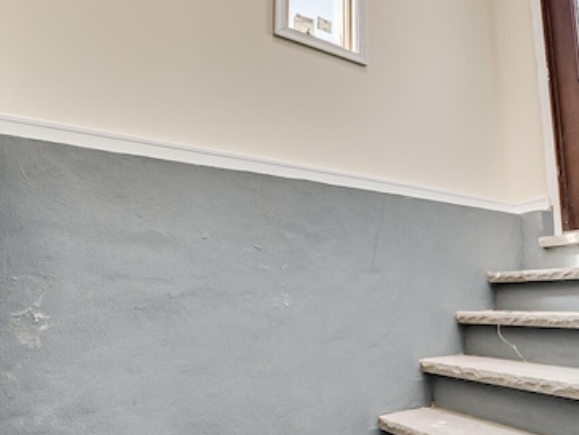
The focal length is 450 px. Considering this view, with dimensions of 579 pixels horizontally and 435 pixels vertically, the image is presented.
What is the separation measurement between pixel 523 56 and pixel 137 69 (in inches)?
78.4

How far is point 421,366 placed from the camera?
1.63m

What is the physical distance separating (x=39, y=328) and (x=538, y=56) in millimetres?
2491

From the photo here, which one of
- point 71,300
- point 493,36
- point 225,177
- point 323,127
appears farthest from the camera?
point 493,36

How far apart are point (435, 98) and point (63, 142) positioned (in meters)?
1.63

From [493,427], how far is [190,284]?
1013 millimetres

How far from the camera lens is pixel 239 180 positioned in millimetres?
1471

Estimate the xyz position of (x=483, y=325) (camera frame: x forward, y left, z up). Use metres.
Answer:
(1.67, -0.77, -0.42)

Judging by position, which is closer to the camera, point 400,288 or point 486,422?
point 486,422

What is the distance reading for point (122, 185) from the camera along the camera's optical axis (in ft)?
4.31

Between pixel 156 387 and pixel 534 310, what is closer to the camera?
pixel 156 387

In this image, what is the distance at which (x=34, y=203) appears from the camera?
1.21 meters

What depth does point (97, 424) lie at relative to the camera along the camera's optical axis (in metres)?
1.19

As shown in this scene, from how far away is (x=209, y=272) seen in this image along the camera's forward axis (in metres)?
1.37

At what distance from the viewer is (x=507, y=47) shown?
241 cm

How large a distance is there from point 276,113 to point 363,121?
418 mm

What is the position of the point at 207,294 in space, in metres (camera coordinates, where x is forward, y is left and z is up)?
(1.36, 0.23, -0.23)

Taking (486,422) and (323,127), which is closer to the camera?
(486,422)

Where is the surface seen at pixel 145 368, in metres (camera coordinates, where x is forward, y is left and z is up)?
(1.25, 0.38, -0.40)

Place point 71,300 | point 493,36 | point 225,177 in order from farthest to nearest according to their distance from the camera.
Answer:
point 493,36 → point 225,177 → point 71,300

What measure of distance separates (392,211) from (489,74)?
125cm

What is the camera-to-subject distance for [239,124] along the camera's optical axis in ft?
5.32

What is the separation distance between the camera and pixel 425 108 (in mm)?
2110
